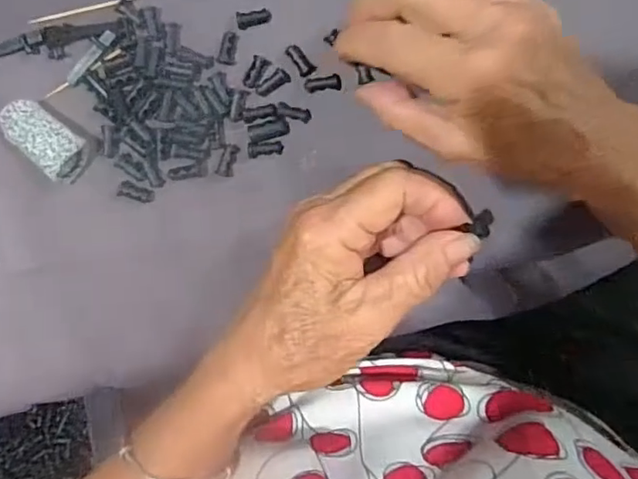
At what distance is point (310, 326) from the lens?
0.230 m

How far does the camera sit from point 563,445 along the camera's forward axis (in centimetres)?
28.1

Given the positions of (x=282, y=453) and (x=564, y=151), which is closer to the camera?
(x=564, y=151)

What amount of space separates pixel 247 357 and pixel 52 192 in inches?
5.28

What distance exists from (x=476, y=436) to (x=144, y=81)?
0.244 m

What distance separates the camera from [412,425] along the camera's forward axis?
0.314m

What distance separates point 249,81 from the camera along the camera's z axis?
0.882ft

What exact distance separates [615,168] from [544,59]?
0.172 ft

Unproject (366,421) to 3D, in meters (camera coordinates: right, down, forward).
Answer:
(0.023, 0.095, 0.315)

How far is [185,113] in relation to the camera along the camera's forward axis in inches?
10.58

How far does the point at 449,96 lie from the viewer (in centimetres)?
22.5

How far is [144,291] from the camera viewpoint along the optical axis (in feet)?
0.934

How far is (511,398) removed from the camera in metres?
0.324

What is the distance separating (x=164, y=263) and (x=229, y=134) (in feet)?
0.250

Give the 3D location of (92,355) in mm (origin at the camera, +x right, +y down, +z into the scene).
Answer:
(-120, 60, 286)

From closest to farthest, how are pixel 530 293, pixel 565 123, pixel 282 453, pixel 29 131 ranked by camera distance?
pixel 565 123 < pixel 29 131 < pixel 282 453 < pixel 530 293

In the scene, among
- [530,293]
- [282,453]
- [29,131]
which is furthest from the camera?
[530,293]

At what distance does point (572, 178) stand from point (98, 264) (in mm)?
228

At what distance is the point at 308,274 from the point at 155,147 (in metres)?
0.109

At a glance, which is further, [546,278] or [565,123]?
[546,278]

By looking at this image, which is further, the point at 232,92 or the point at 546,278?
the point at 546,278

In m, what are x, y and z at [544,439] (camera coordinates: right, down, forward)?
(0.102, 0.089, 0.282)

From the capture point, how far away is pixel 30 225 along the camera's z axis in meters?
0.273
